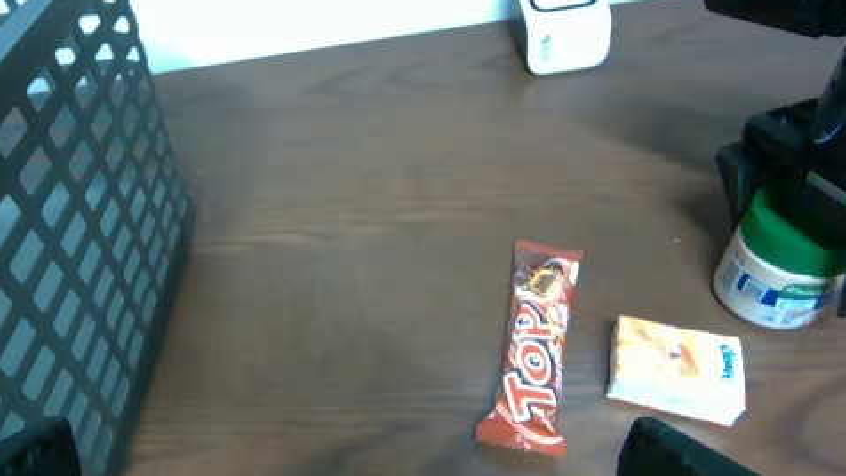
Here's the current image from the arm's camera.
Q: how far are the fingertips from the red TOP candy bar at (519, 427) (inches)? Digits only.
11.9
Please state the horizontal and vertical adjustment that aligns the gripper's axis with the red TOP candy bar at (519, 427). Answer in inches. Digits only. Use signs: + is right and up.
(4.4, -7.5)
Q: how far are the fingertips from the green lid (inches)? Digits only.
14.6
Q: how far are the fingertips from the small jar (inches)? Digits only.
15.0
